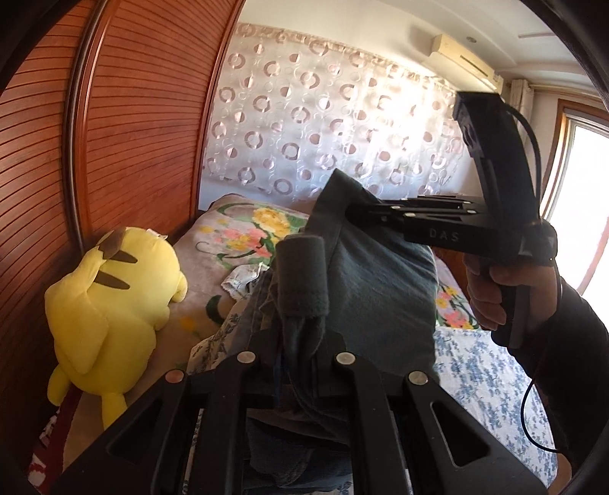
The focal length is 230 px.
> Range to the point at (479,344) in cm? Round it. Don't use digits.
thirty-seven centimetres
> Check: the point at (291,137) nearer than 300 centimetres to camera? (yes/no)
yes
> How far is the point at (248,235) from where the picture was taken in cm? Round it. Don't use digits.
ninety-nine centimetres
> Give me the depth of the point at (462,171). I need it in cm. Round it. Don't use digits.
one hundred seventy-nine centimetres
> Is it the point at (236,151) or the point at (124,251) that's closer to the camera?
the point at (124,251)
